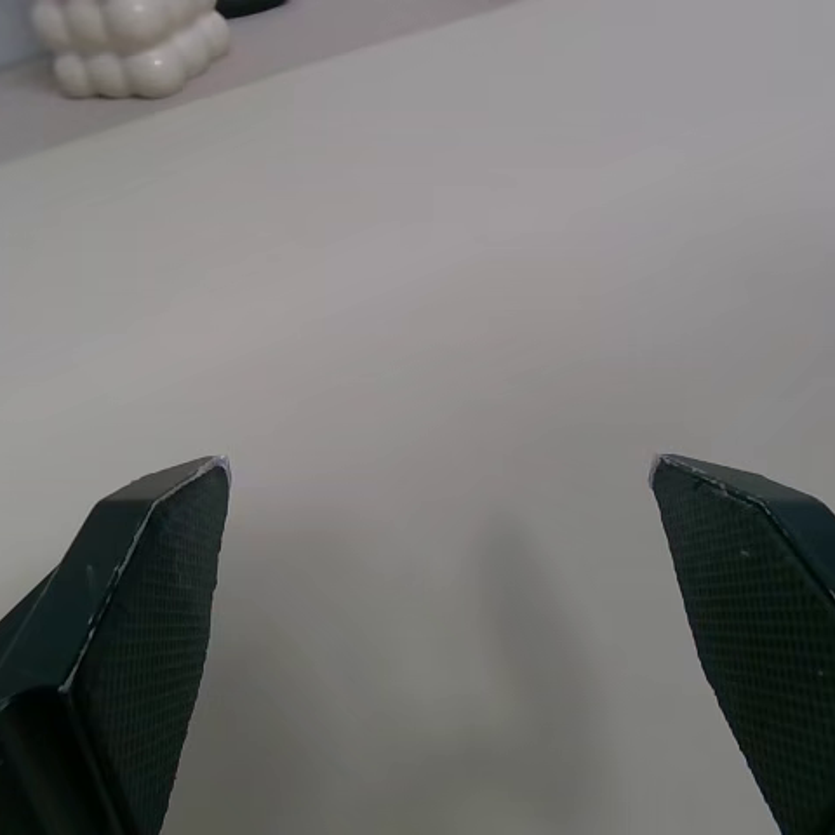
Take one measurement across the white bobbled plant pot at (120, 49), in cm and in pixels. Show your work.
True size ≈ 10.8 cm
Opposite edges: (49, 49), (228, 49)
Apparent size = 228 − 49 = 179 px
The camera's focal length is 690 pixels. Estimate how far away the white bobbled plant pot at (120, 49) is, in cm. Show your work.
Distance = focal length × true size ÷ apparent size = 690 × 10.8 ÷ 179 = 41.6 cm
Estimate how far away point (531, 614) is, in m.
0.134
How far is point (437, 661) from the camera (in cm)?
13.0
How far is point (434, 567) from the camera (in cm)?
14.5
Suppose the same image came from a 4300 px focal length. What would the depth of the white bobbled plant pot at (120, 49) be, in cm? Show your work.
Distance = focal length × true size ÷ apparent size = 4300 × 10.8 ÷ 179 = 259.4 cm
